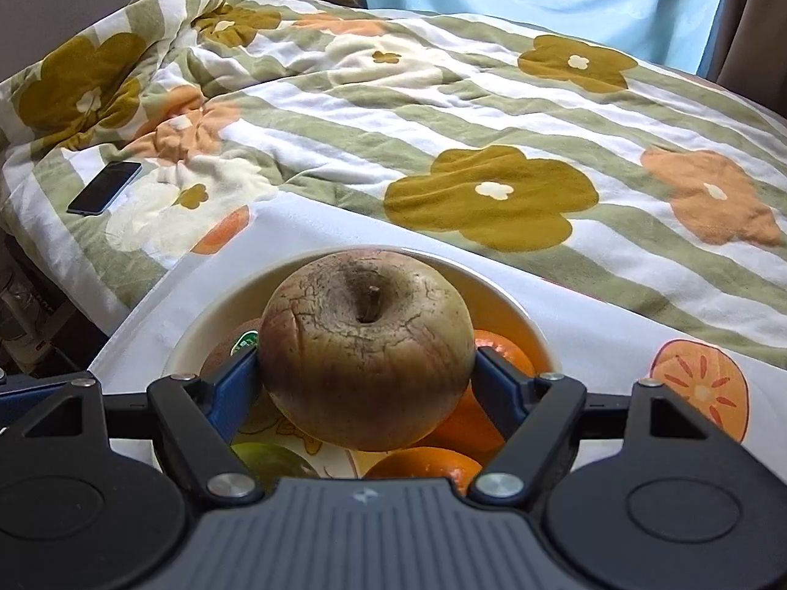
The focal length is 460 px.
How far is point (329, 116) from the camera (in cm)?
81.6
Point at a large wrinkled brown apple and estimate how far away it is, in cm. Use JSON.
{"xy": [367, 353], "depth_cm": 11.2}
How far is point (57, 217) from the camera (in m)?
0.625
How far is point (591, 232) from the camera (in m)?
0.542
